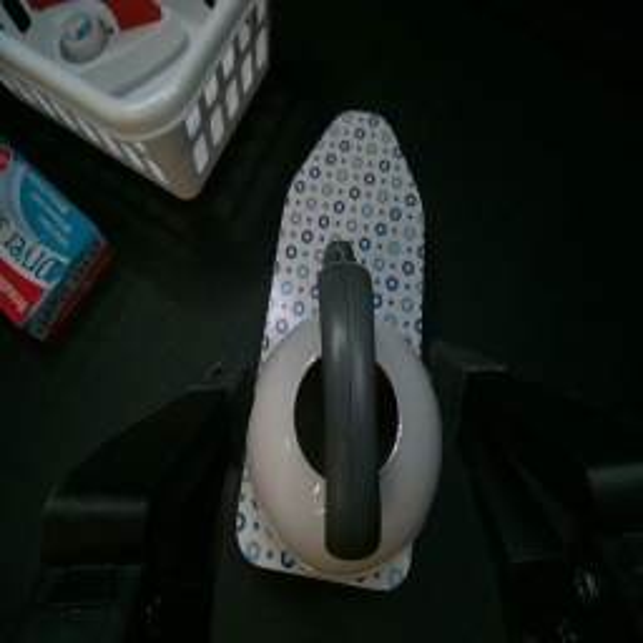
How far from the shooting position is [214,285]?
0.343m

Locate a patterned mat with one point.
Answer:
(350, 202)

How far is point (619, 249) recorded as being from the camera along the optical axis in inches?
13.51

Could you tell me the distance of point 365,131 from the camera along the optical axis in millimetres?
356

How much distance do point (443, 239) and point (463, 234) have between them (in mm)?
19

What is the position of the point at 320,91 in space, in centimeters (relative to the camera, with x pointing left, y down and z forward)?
(0.3, -17.7, 40.8)

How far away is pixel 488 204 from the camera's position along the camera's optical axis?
360mm

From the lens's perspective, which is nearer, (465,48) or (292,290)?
(292,290)

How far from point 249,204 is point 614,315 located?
1.061 feet

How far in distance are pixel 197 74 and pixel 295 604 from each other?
28.3cm

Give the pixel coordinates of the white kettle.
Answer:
(350, 433)

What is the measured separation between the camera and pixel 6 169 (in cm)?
34.4

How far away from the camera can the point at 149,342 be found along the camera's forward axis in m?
0.331

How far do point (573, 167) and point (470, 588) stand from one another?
0.983ft

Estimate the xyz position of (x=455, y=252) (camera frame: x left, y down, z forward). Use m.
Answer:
(-0.116, -0.044, 0.346)

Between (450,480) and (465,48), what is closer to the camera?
(450,480)

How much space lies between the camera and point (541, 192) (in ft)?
1.190

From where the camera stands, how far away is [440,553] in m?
0.277
